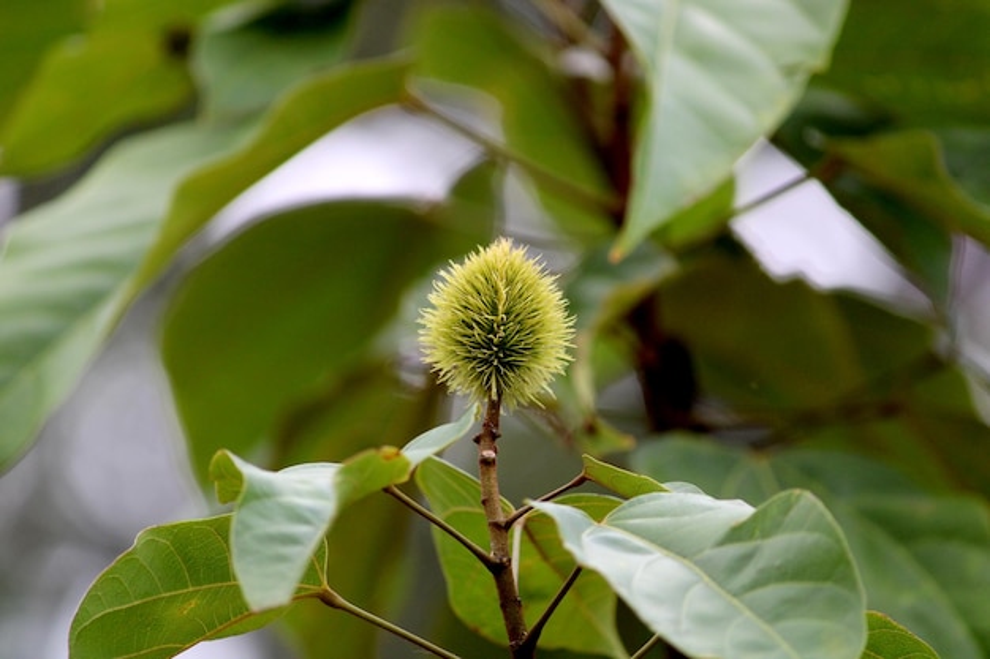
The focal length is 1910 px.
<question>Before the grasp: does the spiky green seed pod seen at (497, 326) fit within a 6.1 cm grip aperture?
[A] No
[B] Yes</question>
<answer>B</answer>
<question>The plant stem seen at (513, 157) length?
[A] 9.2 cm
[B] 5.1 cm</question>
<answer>A</answer>
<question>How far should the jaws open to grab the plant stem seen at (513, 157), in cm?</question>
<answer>0.4 cm</answer>
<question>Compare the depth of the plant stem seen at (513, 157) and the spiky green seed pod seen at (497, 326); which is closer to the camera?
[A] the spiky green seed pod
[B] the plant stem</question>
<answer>A</answer>
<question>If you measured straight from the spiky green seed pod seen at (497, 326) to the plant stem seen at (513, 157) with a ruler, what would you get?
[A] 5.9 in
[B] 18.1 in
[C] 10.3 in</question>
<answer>C</answer>
